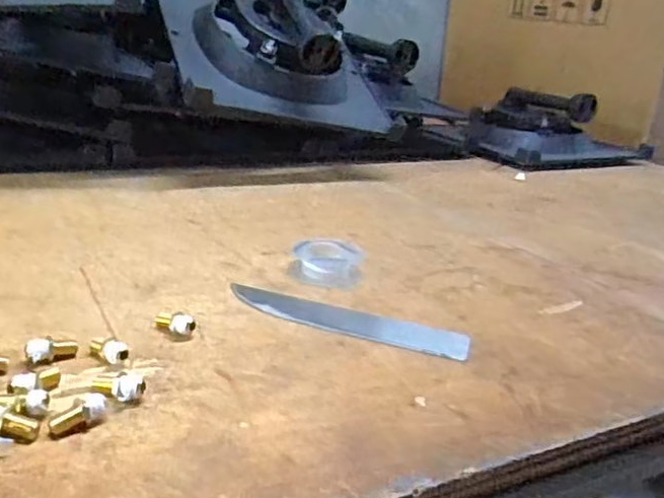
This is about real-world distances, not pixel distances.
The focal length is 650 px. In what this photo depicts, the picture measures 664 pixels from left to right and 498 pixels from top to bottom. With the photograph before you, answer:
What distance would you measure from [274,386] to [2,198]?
42.5 cm

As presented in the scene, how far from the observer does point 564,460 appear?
349mm

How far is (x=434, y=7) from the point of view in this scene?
161.6cm

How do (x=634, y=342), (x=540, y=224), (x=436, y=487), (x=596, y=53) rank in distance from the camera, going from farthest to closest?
1. (x=596, y=53)
2. (x=540, y=224)
3. (x=634, y=342)
4. (x=436, y=487)

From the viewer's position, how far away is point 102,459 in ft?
0.970

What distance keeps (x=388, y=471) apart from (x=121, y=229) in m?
0.379

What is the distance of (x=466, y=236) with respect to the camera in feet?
2.184

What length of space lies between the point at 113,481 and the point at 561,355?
297 millimetres

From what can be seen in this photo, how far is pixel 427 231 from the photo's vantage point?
67.8 centimetres

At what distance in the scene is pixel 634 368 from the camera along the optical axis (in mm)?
436

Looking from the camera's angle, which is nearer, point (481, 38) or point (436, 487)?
point (436, 487)

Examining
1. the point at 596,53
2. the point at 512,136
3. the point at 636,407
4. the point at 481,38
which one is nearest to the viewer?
the point at 636,407

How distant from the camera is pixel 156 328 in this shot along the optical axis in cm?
41.7

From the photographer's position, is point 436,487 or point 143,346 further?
point 143,346

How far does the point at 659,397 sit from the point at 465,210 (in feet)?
1.234

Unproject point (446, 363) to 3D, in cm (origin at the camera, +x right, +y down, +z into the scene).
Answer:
(7.1, 7.2, 41.3)

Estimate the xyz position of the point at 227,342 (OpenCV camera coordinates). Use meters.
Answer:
(-0.067, 0.060, 0.412)

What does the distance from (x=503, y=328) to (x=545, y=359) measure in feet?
0.151

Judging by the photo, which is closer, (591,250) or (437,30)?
(591,250)

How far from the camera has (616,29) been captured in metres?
1.222

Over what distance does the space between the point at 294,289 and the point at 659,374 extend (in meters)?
0.253

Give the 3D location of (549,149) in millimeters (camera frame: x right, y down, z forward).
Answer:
(352, -162, 1076)

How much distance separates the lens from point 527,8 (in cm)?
141.0
